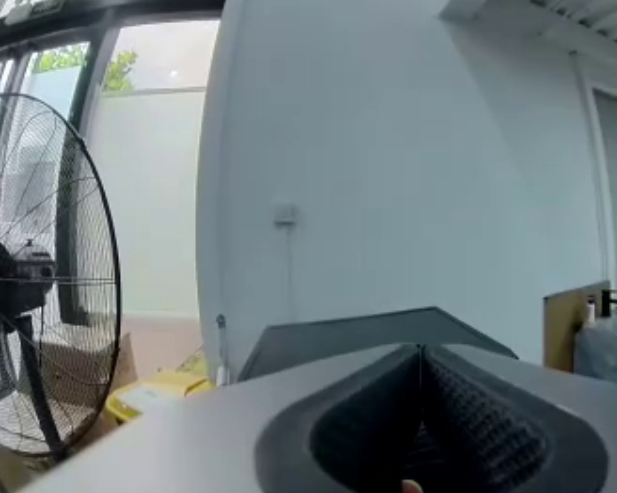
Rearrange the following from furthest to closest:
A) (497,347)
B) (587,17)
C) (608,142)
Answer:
(608,142) → (587,17) → (497,347)

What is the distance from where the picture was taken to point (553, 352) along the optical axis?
1.285 m

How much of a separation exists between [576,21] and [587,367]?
101.16 inches

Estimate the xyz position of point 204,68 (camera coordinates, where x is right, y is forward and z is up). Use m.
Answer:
(-0.706, 1.616, 1.035)

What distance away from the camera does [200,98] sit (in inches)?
63.84

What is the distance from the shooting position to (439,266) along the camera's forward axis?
4.298 feet

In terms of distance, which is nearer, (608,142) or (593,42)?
(593,42)

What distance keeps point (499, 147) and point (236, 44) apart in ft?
5.067

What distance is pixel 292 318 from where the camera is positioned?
134.7 centimetres

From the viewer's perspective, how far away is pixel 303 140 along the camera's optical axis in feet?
4.311

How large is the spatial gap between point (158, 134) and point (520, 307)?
91.09 inches

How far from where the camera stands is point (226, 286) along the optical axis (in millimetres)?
1350

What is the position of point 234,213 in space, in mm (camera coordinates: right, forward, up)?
(-335, 1339, 142)

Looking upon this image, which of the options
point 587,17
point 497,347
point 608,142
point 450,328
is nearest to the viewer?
point 497,347

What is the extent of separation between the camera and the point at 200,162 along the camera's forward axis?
1.309m

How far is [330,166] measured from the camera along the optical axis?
131.2 cm

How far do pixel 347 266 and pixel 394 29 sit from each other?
1.317m

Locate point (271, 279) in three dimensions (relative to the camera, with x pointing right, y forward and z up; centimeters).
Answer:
(-16.5, 134.5, -14.7)

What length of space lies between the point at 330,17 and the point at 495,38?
1076 mm

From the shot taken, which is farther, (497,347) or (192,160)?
(192,160)

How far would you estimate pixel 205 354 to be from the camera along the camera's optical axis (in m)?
1.323

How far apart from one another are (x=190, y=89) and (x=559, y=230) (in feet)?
7.977

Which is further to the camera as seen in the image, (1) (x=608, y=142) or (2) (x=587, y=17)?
(1) (x=608, y=142)
